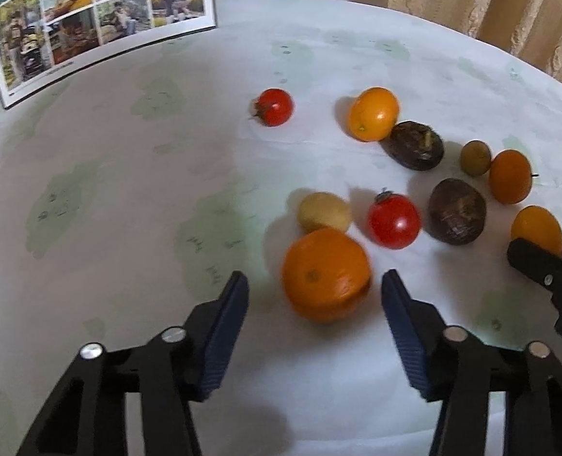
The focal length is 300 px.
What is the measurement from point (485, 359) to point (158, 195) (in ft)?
0.571

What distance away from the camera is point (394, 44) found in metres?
0.313

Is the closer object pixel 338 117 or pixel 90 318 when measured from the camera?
pixel 90 318

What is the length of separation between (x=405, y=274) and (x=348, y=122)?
114 mm

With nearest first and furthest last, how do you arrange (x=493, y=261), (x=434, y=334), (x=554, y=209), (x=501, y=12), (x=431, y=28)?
(x=434, y=334), (x=493, y=261), (x=554, y=209), (x=431, y=28), (x=501, y=12)

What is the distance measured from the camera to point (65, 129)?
196 millimetres

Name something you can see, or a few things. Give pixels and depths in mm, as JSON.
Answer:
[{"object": "big orange", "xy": [325, 275], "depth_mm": 113}, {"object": "small tan fruit", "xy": [323, 212], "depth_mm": 144}, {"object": "photo card", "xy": [99, 11], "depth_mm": 222}]

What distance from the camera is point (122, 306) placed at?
0.425 feet

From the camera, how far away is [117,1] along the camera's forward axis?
0.742 feet

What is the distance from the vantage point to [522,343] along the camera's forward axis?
120 millimetres

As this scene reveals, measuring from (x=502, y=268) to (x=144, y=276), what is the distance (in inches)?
8.13

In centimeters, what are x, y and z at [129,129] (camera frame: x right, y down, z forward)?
(-11.8, -7.2, 19.7)

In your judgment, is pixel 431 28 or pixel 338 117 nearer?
pixel 338 117

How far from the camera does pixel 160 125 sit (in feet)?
0.659

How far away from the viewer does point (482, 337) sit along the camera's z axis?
125 millimetres

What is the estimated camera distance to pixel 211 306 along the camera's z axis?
9.6 cm

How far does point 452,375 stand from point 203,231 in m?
0.132

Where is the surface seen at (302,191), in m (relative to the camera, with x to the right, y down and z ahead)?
(0.012, -0.021, 0.174)
